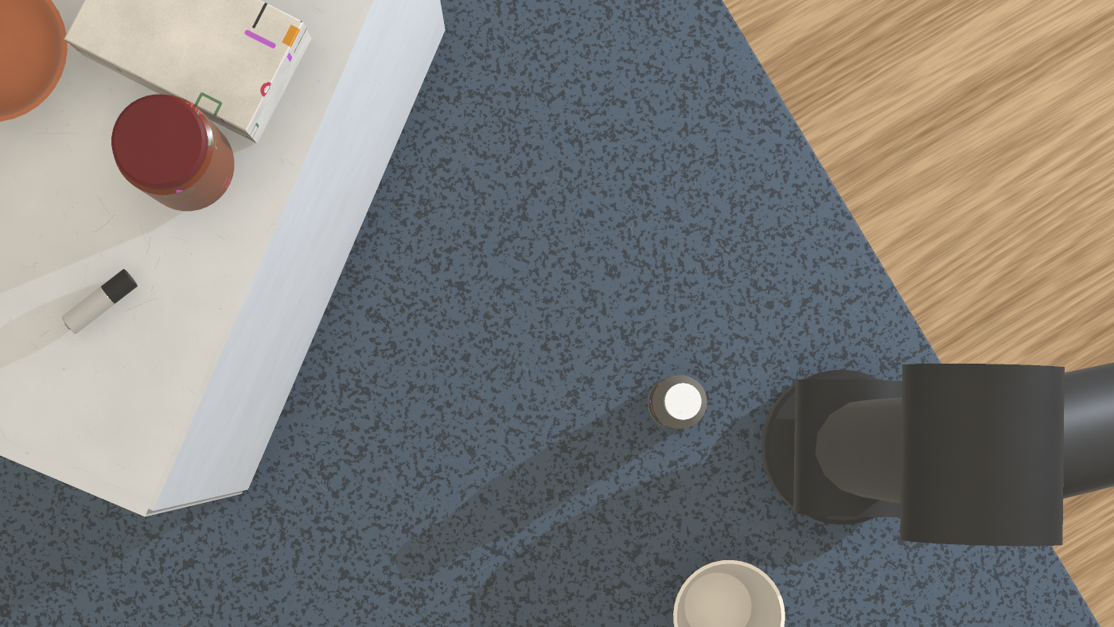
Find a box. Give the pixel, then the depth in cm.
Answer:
(198,52), 143.7 cm

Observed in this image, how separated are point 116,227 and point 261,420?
423 mm

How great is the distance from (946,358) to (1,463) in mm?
1152

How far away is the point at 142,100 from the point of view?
136.7 centimetres

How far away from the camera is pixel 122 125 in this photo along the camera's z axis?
1366mm

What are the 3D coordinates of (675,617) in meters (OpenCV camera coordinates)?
(0.097, 0.249, 1.907)

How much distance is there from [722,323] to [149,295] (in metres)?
0.674

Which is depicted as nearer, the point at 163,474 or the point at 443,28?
the point at 163,474

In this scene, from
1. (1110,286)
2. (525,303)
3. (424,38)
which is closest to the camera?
(424,38)

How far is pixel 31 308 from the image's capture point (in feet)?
4.887

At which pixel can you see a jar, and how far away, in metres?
[173,152], 1.366 metres

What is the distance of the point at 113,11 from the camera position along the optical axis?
1.438 metres

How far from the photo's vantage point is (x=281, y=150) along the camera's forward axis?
149.7 centimetres

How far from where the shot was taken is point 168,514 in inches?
79.21

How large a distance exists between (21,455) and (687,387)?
61.9 centimetres

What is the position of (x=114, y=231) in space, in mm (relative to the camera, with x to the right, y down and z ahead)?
(-284, -53, 1493)

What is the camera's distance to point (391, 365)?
2.022 meters

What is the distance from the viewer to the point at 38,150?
149.5 cm

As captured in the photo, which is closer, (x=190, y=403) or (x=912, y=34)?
(x=190, y=403)
